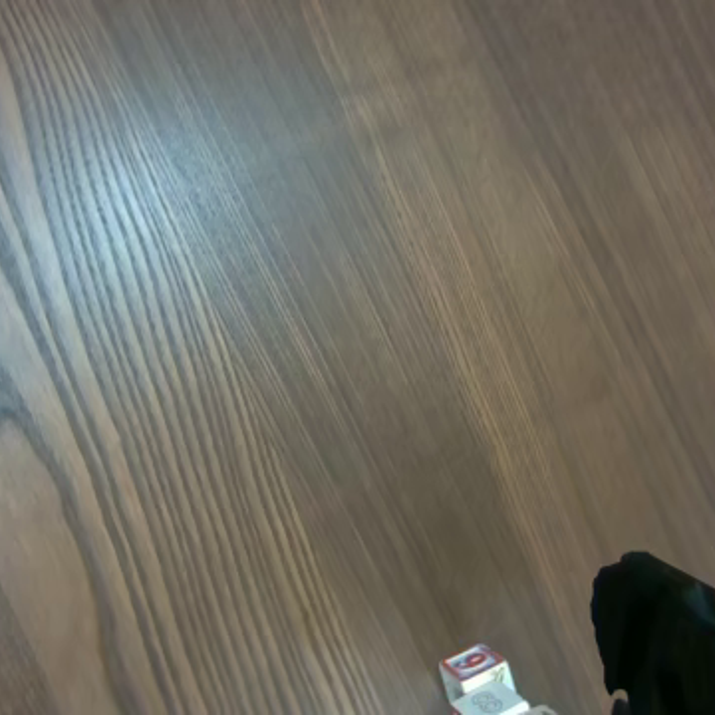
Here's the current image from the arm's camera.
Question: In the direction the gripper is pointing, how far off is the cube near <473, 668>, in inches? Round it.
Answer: About 7 inches.

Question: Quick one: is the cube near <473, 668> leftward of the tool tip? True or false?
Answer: False

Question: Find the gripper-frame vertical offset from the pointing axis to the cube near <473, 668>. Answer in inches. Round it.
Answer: Down: 9 inches.

